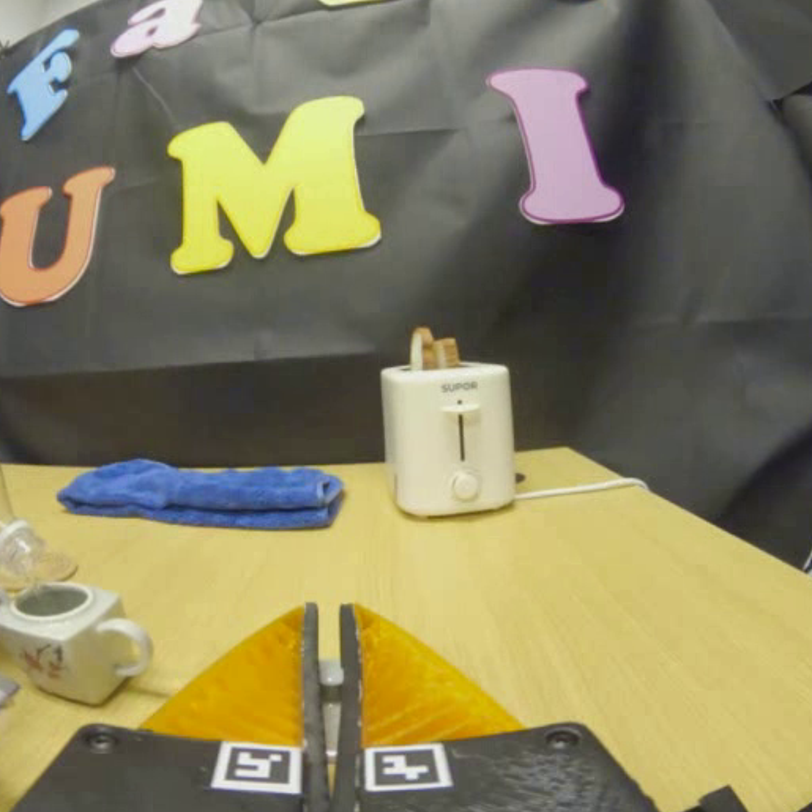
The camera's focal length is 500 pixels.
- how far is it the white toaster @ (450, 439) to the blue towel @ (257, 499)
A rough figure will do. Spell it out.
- Two hundred eight millimetres
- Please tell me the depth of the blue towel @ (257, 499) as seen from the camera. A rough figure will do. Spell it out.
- Five hundred seven millimetres
